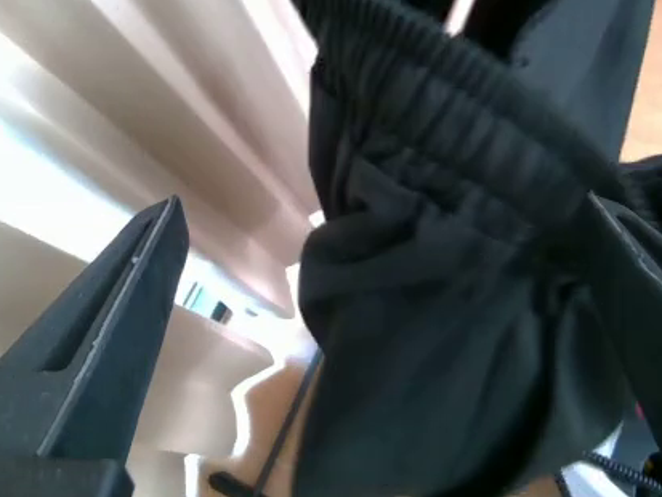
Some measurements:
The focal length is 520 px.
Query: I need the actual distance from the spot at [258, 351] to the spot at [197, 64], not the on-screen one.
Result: 71.7 centimeters.
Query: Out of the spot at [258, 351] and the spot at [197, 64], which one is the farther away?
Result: The spot at [258, 351].
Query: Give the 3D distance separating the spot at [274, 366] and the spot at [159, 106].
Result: 76.6 centimeters.
